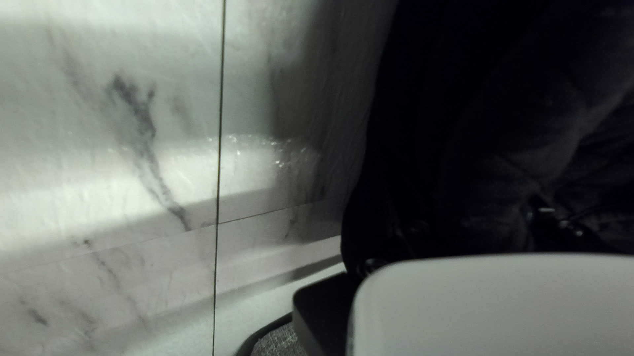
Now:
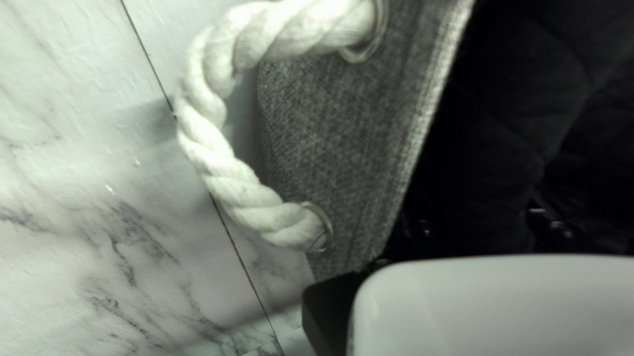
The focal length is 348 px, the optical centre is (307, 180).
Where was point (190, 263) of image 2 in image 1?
out of view
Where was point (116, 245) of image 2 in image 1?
out of view
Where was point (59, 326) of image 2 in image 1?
out of view
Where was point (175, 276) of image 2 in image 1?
out of view
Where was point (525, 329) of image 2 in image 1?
on the gripper
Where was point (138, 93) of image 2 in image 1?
[195, 330]
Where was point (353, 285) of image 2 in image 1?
on the gripper
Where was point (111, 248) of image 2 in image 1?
out of view
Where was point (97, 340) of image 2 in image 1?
out of view
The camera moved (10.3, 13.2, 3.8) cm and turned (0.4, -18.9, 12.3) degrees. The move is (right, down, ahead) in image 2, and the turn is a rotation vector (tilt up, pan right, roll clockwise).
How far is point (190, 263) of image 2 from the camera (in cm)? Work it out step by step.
Same point in image 1: out of view, so can't triangulate
Estimated depth ≈ 22.5 cm
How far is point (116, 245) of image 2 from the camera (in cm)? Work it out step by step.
Same point in image 1: out of view, so can't triangulate
Estimated depth ≈ 20.0 cm
